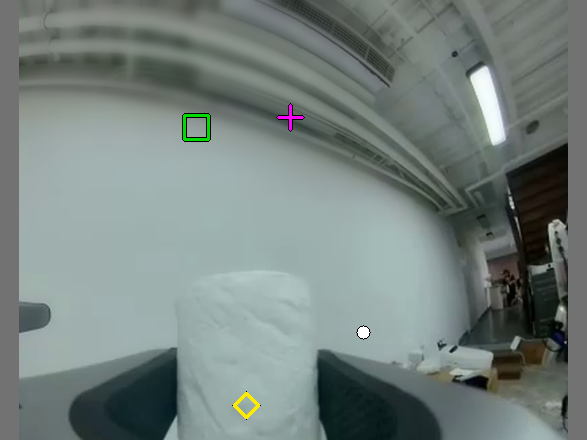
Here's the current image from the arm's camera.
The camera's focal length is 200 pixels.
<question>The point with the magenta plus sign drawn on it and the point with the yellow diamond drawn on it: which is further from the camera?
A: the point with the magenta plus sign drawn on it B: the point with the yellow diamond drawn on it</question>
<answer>A</answer>
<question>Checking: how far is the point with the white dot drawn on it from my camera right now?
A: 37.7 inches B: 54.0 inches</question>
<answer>B</answer>
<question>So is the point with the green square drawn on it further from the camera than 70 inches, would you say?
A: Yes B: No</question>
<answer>B</answer>
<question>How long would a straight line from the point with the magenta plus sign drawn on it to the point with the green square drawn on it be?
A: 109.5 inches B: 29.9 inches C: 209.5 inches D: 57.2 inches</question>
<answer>B</answer>
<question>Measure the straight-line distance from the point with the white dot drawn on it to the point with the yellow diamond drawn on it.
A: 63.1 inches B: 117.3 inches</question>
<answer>A</answer>
